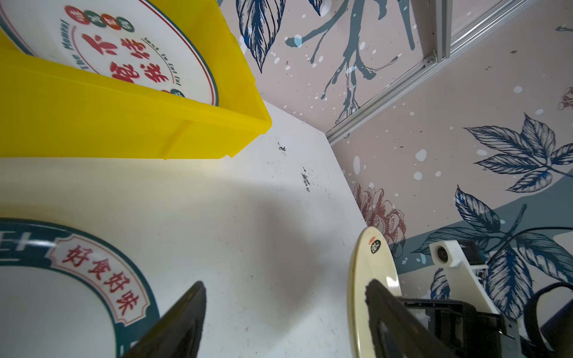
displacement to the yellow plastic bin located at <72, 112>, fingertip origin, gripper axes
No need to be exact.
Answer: 140 millimeters left, 62 millimeters up and 77 millimeters forward
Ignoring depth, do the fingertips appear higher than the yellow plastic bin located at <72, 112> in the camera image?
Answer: no
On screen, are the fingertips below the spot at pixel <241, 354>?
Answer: no
